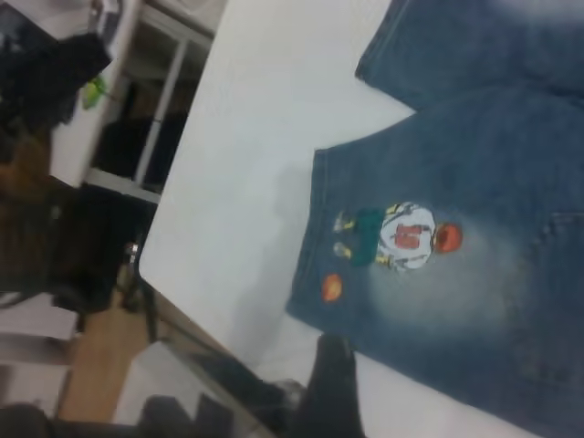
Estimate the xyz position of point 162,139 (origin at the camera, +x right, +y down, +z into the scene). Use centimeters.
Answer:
(-38.9, -26.9, 174.6)

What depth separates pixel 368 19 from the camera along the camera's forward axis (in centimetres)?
63.0

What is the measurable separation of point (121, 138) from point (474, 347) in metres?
1.679

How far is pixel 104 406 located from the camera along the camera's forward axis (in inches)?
116.59

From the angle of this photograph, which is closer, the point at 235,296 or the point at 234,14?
the point at 235,296

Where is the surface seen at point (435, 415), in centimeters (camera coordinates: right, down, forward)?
(11.9, 15.3, 44.7)

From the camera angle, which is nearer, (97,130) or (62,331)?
(97,130)

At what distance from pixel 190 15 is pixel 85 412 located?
2.673m

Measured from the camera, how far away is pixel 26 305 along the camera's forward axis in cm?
317.1

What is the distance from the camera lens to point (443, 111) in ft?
1.603

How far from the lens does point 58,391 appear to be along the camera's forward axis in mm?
3355

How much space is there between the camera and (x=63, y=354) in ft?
11.231

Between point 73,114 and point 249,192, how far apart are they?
133.9 cm

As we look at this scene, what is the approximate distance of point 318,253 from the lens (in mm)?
590

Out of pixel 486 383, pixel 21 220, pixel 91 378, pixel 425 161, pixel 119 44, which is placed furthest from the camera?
pixel 91 378

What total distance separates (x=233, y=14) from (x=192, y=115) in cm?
17.1

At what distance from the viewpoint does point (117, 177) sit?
175.8 cm

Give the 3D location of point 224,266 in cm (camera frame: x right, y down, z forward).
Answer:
(-8.2, 5.6, 73.5)

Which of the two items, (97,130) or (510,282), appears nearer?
(510,282)

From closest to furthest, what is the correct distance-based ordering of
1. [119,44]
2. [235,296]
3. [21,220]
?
[235,296], [119,44], [21,220]

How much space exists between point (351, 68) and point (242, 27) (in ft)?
0.952

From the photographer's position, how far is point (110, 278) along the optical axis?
2233mm

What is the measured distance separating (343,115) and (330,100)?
0.034 meters
